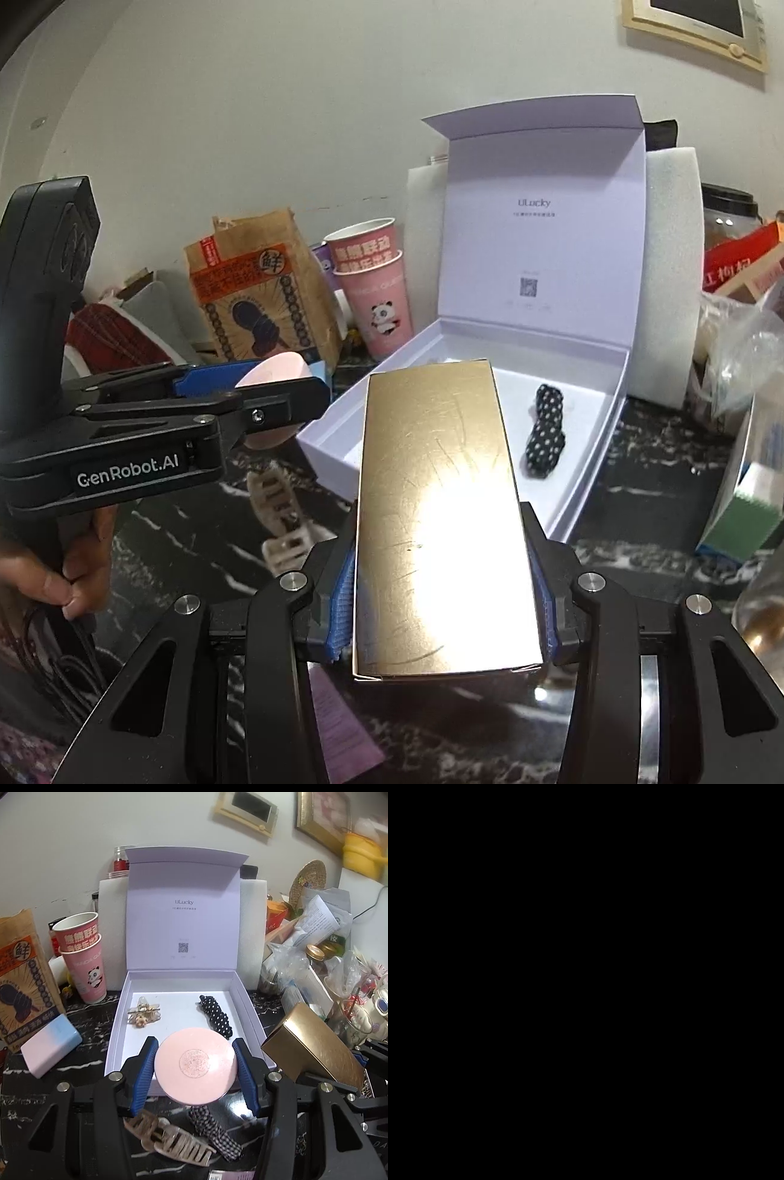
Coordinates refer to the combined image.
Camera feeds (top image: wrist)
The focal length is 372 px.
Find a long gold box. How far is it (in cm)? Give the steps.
Location: (442, 513)
Opposite edges: (357, 527), (520, 513)
Size in the image = sqrt((520 - 357)**2 + (527 - 513)**2) = 164 px
Physical size ~ 4.3 cm
Depth = focal length * physical size / size in the image = 372 * 4.3 / 164 = 9.8 cm
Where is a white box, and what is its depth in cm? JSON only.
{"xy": [582, 434], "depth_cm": 32.2}
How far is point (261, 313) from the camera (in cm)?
41.9
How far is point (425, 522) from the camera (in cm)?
9.4
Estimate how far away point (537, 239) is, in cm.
33.6
